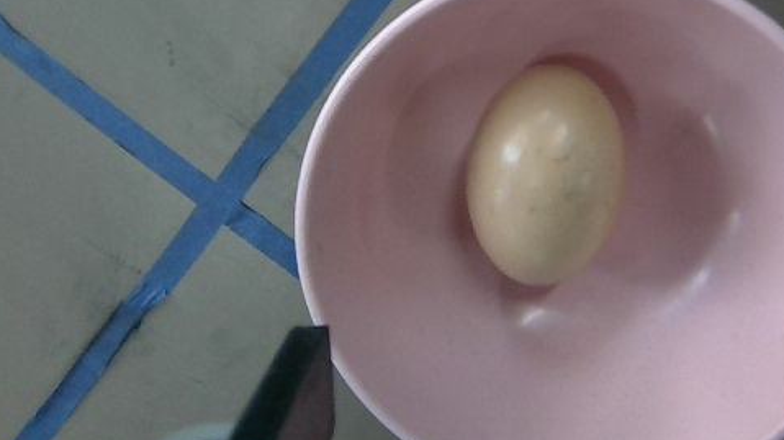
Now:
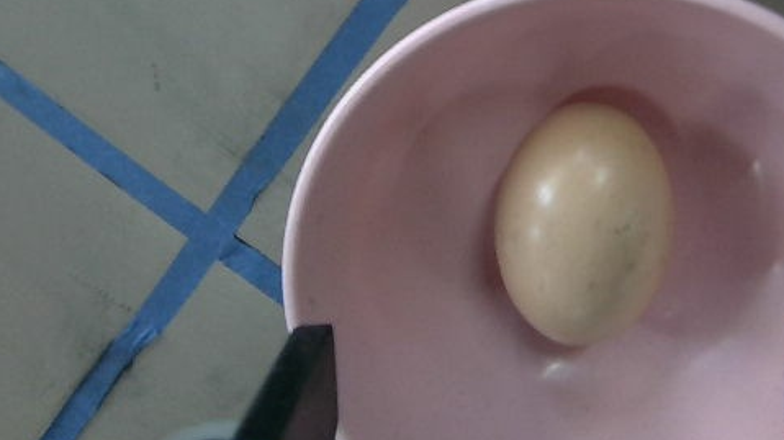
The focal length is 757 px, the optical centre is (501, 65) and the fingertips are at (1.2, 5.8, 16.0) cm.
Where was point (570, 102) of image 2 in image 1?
[537, 64]
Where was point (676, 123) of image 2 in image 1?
[635, 88]
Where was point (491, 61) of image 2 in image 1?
[474, 32]
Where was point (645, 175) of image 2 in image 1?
[601, 132]
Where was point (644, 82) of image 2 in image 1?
[607, 52]
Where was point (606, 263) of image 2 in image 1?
[563, 212]
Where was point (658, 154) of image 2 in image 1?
[614, 113]
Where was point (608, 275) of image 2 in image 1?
[564, 223]
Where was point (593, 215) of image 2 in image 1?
[553, 168]
